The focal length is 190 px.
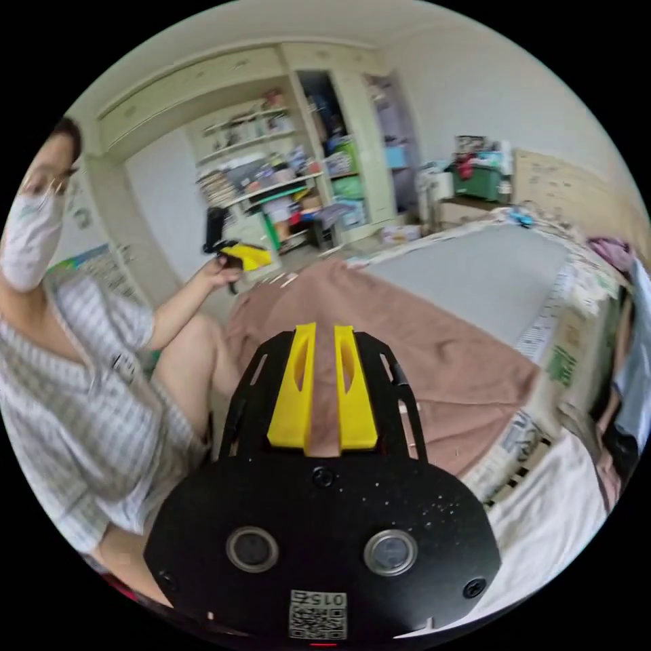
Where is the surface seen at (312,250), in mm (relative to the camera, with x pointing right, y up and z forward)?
(-159, 1069, 2438)

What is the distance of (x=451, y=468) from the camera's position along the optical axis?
0.17m

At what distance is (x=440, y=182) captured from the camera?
1.38 metres

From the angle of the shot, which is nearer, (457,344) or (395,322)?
(457,344)

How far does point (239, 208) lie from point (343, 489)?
244.5cm

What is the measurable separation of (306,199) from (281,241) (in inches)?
26.12

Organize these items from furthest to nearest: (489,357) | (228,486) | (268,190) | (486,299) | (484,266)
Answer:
(268,190) > (484,266) > (486,299) > (489,357) > (228,486)

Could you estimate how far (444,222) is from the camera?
156.1 centimetres

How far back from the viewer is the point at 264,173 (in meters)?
1.70

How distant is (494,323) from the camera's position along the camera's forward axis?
0.994ft

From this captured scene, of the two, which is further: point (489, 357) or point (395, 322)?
point (395, 322)

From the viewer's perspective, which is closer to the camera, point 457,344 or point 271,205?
point 457,344

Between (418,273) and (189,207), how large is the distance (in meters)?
2.94

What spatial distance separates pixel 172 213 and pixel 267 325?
285.6 cm

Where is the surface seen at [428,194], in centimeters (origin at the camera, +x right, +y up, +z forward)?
(113.0, 145.6, 156.9)

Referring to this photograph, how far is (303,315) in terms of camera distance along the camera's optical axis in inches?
18.25

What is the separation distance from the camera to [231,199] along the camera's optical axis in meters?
1.66

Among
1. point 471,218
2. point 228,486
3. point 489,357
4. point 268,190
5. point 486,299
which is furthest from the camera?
point 268,190

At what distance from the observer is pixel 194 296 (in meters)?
0.40

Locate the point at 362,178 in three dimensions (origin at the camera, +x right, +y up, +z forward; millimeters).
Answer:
(477, 1909, 1923)

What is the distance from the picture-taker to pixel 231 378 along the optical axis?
433 mm

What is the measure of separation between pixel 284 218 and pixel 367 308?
92.46 inches

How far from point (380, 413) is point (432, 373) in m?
0.26
